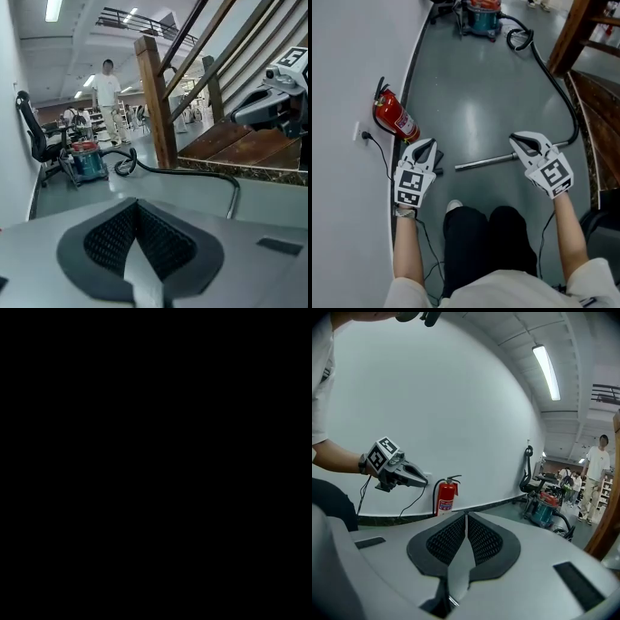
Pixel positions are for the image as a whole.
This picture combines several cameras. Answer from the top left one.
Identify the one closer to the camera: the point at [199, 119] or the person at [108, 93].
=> The person at [108, 93]
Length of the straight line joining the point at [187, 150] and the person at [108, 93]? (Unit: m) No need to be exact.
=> 2.1 m
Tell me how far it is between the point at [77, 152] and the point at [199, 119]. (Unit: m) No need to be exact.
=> 3.9 m
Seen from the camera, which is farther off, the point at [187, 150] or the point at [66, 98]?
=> The point at [66, 98]
